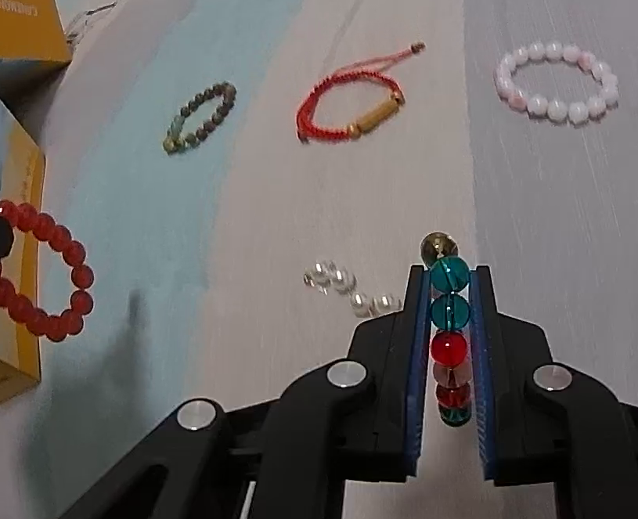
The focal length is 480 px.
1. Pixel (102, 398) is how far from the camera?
0.268 m
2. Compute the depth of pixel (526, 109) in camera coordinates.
0.250 m
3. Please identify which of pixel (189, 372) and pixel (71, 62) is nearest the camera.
pixel (189, 372)
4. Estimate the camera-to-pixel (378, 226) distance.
0.251 m
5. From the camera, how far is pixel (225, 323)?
0.259 m
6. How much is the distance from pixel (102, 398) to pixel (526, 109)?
0.310 m
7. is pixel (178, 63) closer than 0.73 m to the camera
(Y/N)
Y
